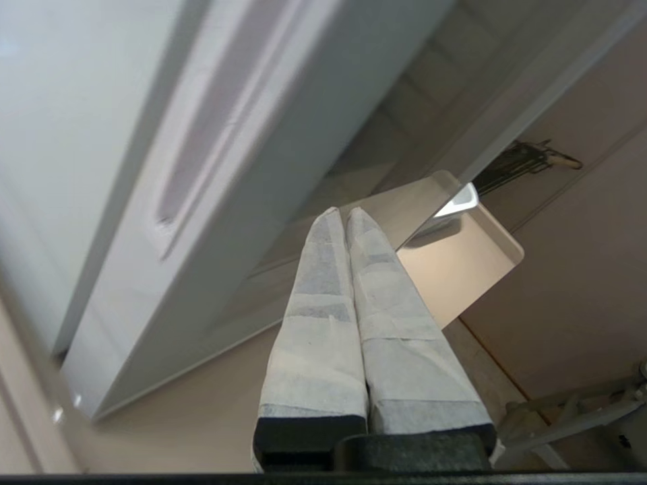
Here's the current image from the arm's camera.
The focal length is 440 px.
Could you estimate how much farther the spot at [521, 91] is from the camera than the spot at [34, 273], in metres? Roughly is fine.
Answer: 0.14
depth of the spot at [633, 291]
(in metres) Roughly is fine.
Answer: 1.77
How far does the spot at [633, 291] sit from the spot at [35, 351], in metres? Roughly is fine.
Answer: 2.06
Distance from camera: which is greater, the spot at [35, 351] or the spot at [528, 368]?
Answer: spot at [528, 368]
